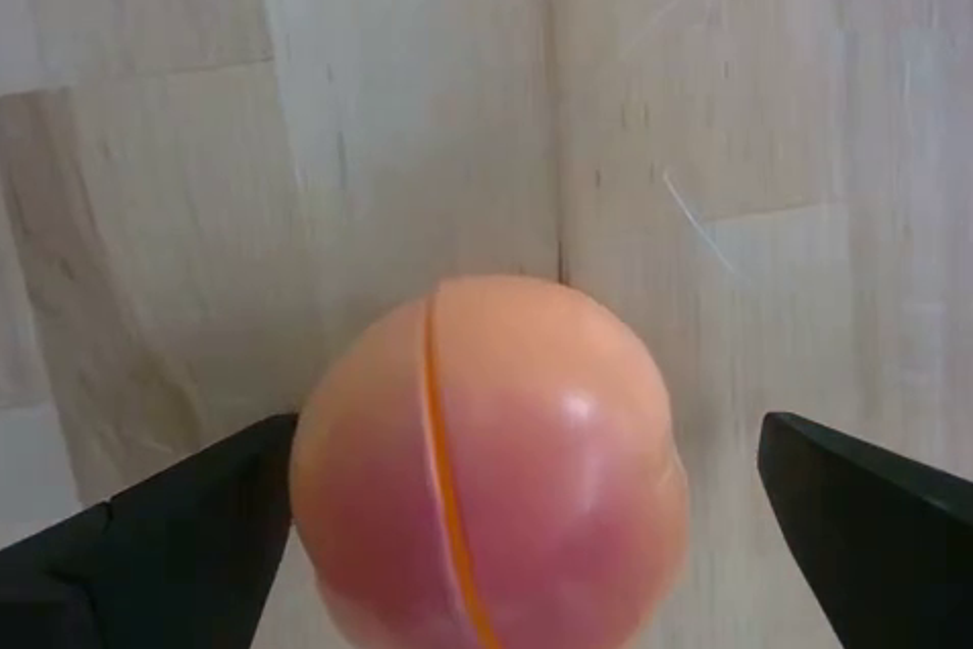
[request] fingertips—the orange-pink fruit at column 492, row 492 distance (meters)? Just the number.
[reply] 0.034
